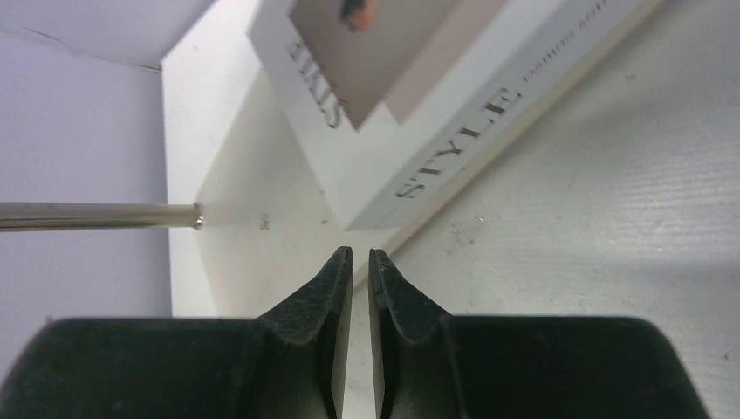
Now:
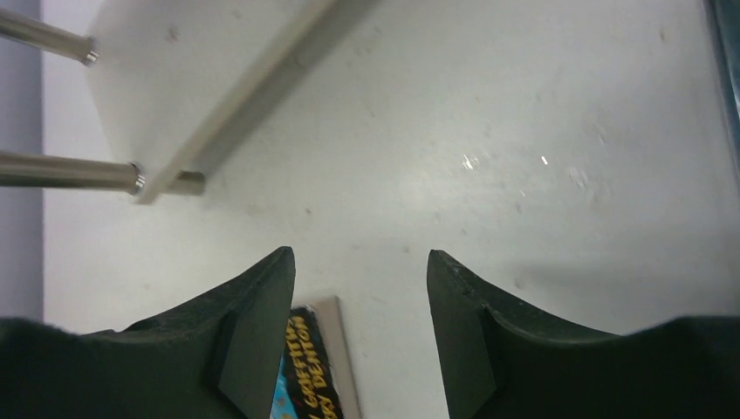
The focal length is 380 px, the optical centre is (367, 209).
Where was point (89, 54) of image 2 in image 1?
[198, 219]
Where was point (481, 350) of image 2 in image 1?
on the gripper
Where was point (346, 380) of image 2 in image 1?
out of view
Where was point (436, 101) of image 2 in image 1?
hidden
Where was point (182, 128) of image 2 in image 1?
hidden
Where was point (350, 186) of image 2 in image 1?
hidden
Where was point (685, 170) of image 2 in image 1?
out of view
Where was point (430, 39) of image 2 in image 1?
[552, 244]
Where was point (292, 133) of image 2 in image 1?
hidden
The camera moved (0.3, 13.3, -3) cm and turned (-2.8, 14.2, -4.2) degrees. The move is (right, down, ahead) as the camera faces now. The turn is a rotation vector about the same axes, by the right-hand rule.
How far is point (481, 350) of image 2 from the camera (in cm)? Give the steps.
Match in image 1: it moves with the camera, so can't triangulate
Depth ≈ 7.9 cm
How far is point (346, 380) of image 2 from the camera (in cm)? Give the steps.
Match in image 1: out of view, so can't triangulate
Depth ≈ 28.4 cm
